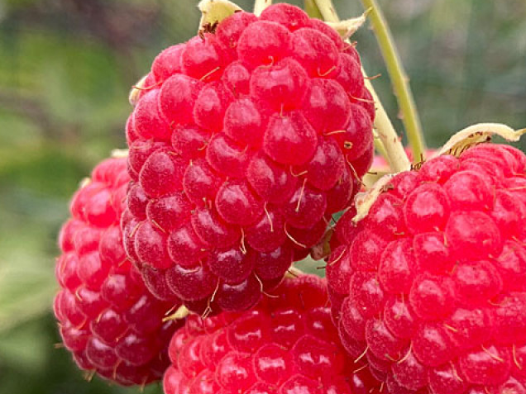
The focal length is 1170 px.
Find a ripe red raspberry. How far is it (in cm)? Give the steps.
Pixel: (244, 155)
Endpoints: (169, 299), (313, 19)
Size in the image = √((313 − 169)² + (299 − 19)²) = 315 px
True size ≈ 2.6 cm
Depth = focal length × true size / size in the image = 1170 × 2.6 / 315 = 9.7 cm
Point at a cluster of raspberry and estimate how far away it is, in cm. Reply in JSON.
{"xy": [381, 310], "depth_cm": 9.7}
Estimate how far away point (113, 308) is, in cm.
11.2
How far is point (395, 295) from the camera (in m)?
0.097
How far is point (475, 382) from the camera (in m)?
0.095
